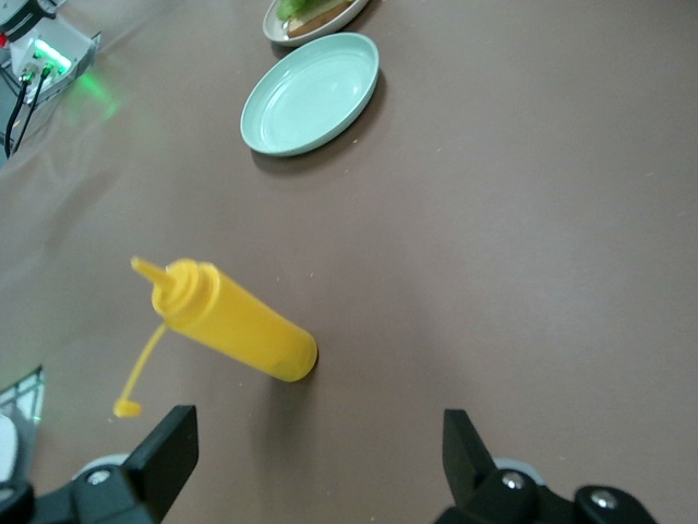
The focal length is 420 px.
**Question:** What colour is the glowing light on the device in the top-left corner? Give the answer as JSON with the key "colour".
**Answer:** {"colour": "green"}

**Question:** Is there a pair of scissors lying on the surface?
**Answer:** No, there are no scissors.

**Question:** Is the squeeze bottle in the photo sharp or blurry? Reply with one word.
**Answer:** Sharp

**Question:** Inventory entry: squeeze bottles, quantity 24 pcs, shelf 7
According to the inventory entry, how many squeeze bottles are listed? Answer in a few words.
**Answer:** 24 pcs

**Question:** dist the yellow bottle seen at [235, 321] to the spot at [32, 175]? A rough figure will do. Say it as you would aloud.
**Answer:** eighty-six centimetres

